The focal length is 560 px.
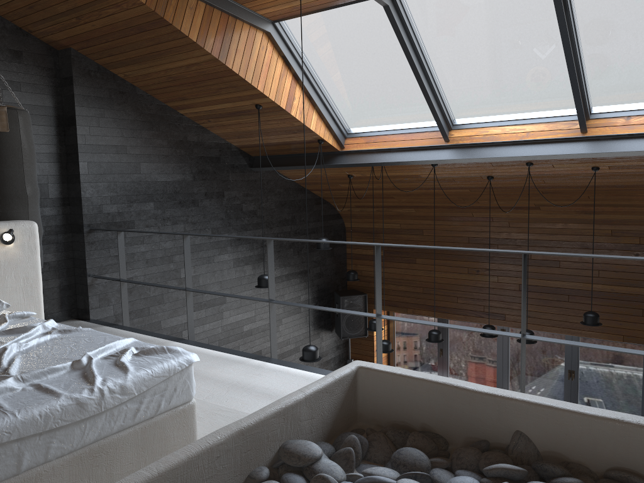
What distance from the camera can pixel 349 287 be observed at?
930cm

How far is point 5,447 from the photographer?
1.70m

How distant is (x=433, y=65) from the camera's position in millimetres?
5275

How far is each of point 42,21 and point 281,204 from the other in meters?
3.79

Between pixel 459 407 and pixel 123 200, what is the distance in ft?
15.3

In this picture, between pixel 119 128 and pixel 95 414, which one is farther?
pixel 119 128

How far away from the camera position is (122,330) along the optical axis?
5.12 m

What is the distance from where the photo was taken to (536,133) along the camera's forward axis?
5267 mm

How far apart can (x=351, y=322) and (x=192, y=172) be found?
12.8ft

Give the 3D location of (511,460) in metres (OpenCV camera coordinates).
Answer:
(0.62, 0.71, 1.81)

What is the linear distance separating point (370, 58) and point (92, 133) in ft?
9.26

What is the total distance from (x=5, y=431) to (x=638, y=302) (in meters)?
7.05

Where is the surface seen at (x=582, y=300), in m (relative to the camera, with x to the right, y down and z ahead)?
(3.36, 0.78, 7.20)

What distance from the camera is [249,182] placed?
730 cm

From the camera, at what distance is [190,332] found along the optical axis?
479 centimetres

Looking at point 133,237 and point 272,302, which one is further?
point 133,237

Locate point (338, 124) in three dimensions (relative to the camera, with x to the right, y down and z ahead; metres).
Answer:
(0.18, -1.32, 6.38)

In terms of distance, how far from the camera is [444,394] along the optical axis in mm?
2026

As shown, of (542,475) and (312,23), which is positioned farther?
(312,23)

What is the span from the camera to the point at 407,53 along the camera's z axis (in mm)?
4984

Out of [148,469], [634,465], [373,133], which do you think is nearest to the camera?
[148,469]

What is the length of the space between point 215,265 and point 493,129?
11.7ft

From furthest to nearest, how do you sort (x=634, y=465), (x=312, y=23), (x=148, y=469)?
(x=312, y=23), (x=634, y=465), (x=148, y=469)
